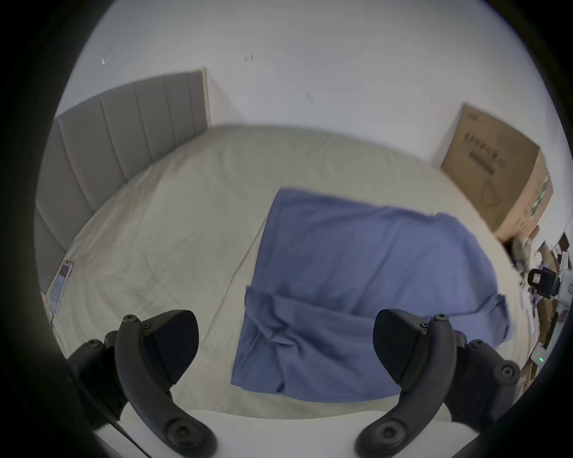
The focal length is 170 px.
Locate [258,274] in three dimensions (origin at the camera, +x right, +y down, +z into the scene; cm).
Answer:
(-4.0, 6.4, 23.7)

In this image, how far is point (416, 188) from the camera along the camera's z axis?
47.2cm

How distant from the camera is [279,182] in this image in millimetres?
400

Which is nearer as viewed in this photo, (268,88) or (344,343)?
(344,343)

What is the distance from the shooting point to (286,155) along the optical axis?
1.697ft

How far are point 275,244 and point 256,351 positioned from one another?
0.162 meters

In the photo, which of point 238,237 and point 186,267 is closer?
point 186,267

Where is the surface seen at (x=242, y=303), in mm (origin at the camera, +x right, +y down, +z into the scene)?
(-58, 98, 204)

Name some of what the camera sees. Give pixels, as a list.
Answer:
- phone (60, 283)

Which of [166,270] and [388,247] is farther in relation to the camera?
[388,247]

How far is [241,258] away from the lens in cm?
25.2

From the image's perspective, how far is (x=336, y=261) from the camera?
10.20 inches

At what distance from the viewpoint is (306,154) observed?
53.9 cm

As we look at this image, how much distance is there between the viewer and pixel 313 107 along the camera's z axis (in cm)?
75.5

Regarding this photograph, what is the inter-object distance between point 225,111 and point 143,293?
1.039 m

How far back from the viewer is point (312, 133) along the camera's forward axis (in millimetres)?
754

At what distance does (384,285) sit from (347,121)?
2.924 ft

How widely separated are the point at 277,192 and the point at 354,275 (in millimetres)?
234
